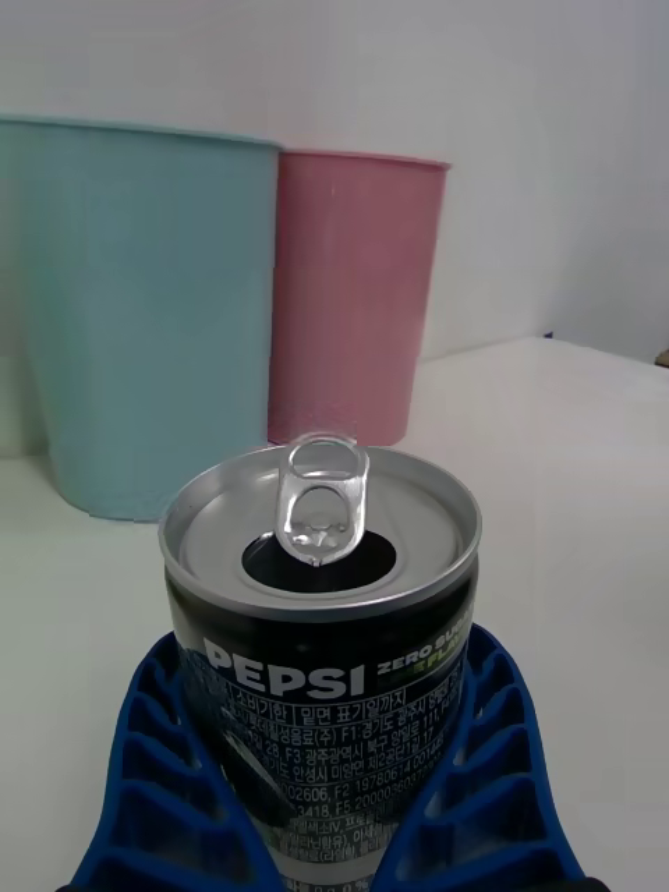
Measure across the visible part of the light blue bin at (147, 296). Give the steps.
Physical span ≈ 22.3 cm
Opposite edges: (123, 517), (139, 128)
Span in pixels = sqrt((139 - 123)^2 + (517 - 128)^2) = 389 px
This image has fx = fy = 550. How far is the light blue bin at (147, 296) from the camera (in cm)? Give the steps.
Distance from the camera = focal length * physical span / span in pixels = 550 * 22.3 / 389 = 31.5 cm
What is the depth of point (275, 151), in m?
0.310
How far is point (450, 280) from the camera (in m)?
0.688
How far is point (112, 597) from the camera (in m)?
0.293
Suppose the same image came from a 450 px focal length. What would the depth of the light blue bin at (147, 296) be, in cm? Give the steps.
Distance from the camera = focal length * physical span / span in pixels = 450 * 22.3 / 389 = 25.8 cm
